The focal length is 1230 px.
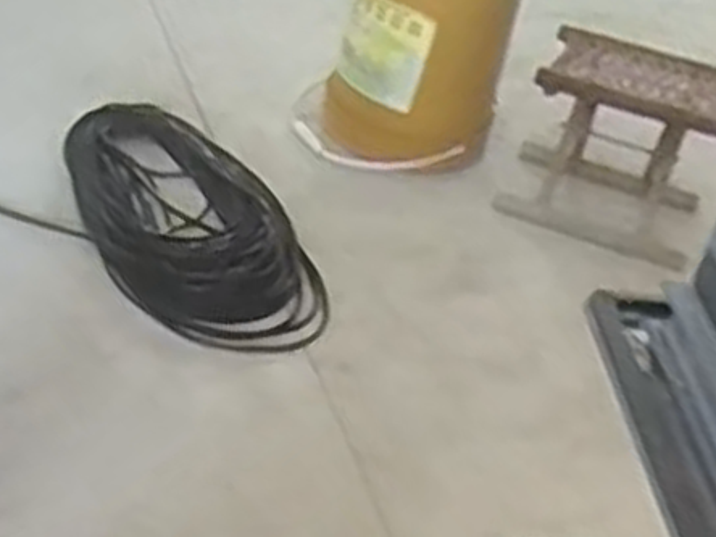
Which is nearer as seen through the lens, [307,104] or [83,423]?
[83,423]

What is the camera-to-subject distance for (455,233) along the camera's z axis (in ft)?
6.72

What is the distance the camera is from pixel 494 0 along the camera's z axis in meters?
2.00

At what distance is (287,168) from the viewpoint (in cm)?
206.7

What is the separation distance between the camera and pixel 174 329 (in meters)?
1.63

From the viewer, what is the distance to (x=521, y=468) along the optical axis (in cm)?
147.8

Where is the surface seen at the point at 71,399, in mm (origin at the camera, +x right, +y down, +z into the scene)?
(-356, 163, 1501)

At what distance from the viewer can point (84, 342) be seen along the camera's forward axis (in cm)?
158.4

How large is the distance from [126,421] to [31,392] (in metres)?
0.13

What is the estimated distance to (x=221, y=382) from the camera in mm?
1589

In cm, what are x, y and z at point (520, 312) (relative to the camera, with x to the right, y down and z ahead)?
(21.9, 5.9, 173.2)

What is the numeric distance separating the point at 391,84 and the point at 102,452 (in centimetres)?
87.0

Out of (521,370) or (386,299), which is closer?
(521,370)

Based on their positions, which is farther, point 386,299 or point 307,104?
point 307,104

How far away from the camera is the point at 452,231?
2053mm

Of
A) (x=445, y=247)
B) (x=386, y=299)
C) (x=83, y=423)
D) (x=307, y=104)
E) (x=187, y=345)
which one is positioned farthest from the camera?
(x=307, y=104)

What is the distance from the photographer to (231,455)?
4.874 feet

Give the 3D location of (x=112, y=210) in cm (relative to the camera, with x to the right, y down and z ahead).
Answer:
(-36.9, -8.7, 181.0)

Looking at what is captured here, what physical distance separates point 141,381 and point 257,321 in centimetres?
20.4

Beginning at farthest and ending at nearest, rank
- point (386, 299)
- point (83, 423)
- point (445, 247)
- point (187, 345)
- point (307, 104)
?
point (307, 104), point (445, 247), point (386, 299), point (187, 345), point (83, 423)

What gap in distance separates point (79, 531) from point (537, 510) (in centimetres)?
51.6

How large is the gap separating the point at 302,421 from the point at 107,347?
0.901ft

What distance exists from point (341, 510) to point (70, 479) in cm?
31.8
